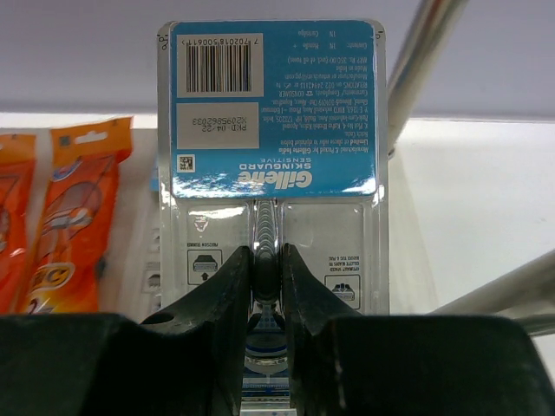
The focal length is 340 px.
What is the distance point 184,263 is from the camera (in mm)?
146

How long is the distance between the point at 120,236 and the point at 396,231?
0.645 feet

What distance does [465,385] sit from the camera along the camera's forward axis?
1.18 inches

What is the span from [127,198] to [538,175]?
1.366 feet

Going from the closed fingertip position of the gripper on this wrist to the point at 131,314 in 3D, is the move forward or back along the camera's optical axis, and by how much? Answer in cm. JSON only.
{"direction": "forward", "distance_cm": 6.3}

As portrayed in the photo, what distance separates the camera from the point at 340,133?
0.135 m

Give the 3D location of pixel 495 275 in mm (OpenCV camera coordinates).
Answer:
(200, 60, 313)

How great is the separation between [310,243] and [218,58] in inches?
3.23

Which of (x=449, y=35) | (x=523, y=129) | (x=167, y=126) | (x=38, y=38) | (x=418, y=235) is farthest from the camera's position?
(x=523, y=129)

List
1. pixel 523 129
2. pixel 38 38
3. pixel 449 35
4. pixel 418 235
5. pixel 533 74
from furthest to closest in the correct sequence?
pixel 523 129
pixel 533 74
pixel 38 38
pixel 418 235
pixel 449 35

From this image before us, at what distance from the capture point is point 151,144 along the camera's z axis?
0.836 feet

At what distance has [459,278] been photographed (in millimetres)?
309

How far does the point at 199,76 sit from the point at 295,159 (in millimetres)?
49

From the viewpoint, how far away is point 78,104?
36.8 centimetres

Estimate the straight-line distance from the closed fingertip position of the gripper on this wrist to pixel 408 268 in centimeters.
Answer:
13.7

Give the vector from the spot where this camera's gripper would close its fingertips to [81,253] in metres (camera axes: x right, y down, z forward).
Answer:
(-0.113, 0.007, 0.055)

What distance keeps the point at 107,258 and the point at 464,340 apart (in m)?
0.232

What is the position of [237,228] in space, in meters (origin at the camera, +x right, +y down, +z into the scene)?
(-0.018, 0.008, 0.144)

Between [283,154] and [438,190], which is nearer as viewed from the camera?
[283,154]

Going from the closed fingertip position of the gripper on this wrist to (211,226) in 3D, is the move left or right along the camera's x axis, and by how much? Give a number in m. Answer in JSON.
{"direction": "left", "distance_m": 0.023}

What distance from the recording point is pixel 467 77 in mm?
361

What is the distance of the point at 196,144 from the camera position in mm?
134

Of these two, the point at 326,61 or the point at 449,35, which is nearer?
the point at 326,61

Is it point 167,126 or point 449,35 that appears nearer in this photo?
point 167,126

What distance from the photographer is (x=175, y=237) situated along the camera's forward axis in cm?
14.5

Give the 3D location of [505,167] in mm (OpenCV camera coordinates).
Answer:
(251, -48, 377)
